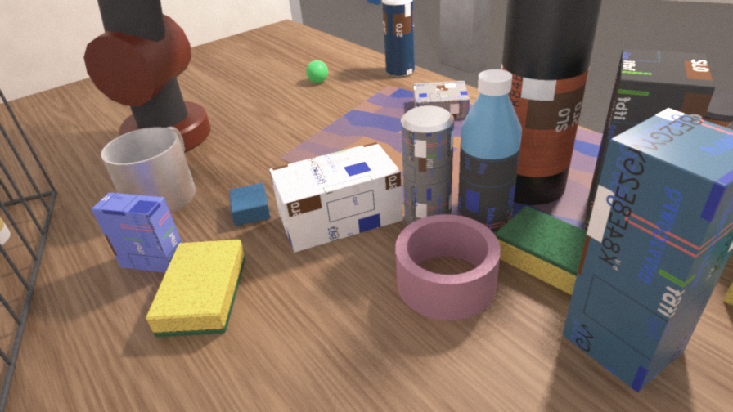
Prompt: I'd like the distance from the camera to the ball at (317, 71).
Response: I'd estimate 90.2cm.

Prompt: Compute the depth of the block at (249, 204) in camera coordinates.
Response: Around 59.9cm.

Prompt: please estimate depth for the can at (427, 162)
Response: Around 50.7cm.

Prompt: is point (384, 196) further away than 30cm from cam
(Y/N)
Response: Y.

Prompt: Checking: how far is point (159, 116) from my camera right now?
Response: 73.8cm or so.

